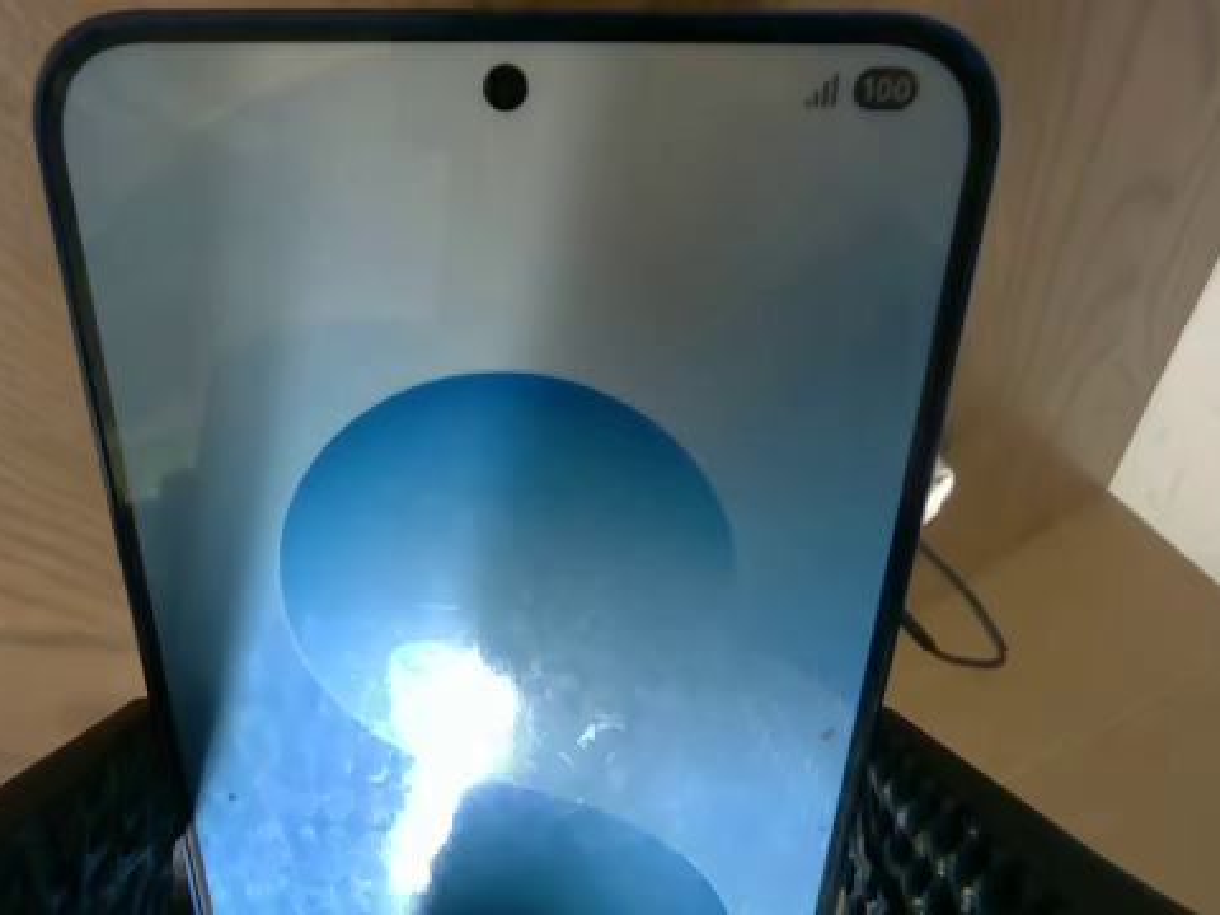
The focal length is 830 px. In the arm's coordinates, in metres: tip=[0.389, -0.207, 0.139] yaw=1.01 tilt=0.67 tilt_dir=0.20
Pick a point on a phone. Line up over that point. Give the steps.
Phone: at (517, 270)
Going straight down, the gripper lands at: (511, 751)
Error right in the picture ~ 0.011 m
Error up in the picture ~ 0.050 m
Picture right, in the arm's axes = (cos(yaw), sin(yaw)) = (cos(1.01), sin(1.01)) = (0.532, 0.847)
Picture up, in the arm's axes = (-sin(yaw), cos(yaw)) = (-0.847, 0.532)
Move = error right * picture right + error up * picture up = 0.011 * (0.532, 0.847) + 0.050 * (-0.847, 0.532) = (-0.036, 0.036) m
New position = tip + move = (0.389, -0.207) + (-0.036, 0.036) = (0.353, -0.171) m
Distance to move = sqrt((-0.036)**2 + 0.036**2) = 0.051 m
Lined up before moving (within 0.02 m)? 0.051 >= 0.02, so no
